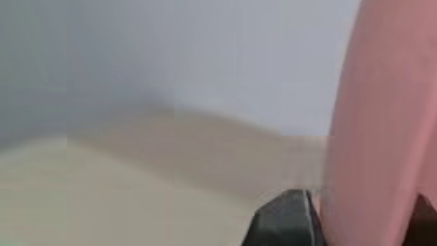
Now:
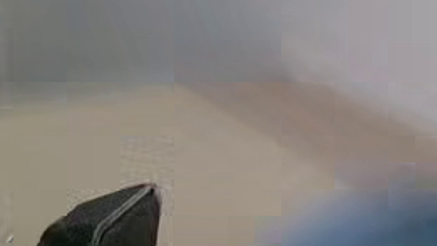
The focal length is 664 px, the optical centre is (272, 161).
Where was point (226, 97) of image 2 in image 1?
[123, 148]
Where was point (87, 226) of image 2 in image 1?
on the gripper
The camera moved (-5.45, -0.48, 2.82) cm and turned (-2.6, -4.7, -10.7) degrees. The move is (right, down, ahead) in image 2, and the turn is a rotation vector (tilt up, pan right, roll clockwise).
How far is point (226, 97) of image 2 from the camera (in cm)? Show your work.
Same point in image 1: (123, 148)
Lens distortion: small
Without the rotation = (123, 148) rotated by (2.6, 4.7, 10.7) degrees = (186, 96)
Disparity in x = 186 − 226 = -40 px
Pixels from centre = 186 − 272 = -86 px
Depth = (focal length × move right − pixels from centre × move ahead) ÷ disparity = (664 × (-5.45) − (-86) × 2.82) ÷ (-40) = (-3618.8 − (-242.52)) ÷ (-40) = -3376.28 ÷ (-40) = 84.4 cm
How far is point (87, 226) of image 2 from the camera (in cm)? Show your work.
Same point in image 1: it moves with the camera, so can't triangulate
Depth ≈ 7.7 cm
